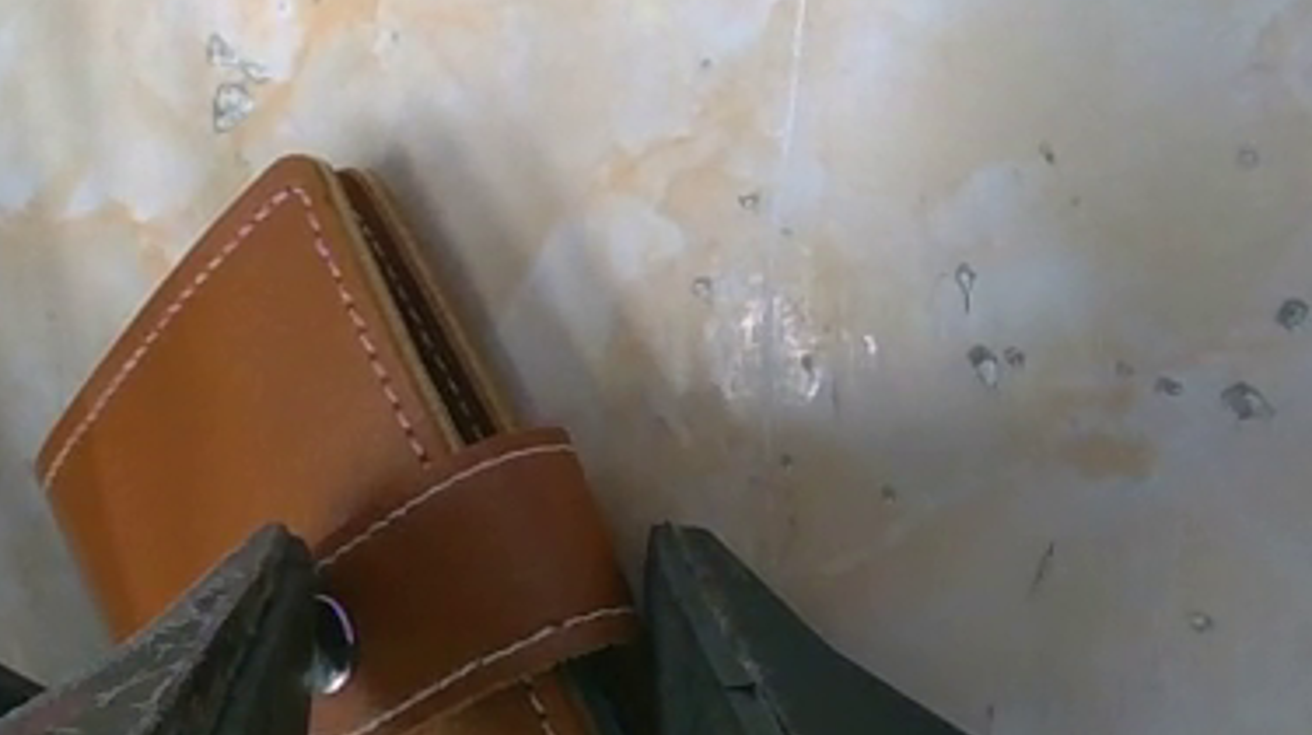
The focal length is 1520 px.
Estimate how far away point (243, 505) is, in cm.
17.0
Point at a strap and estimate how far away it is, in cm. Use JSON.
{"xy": [470, 579], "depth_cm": 14.4}
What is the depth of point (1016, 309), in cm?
12.8
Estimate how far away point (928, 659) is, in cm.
13.7
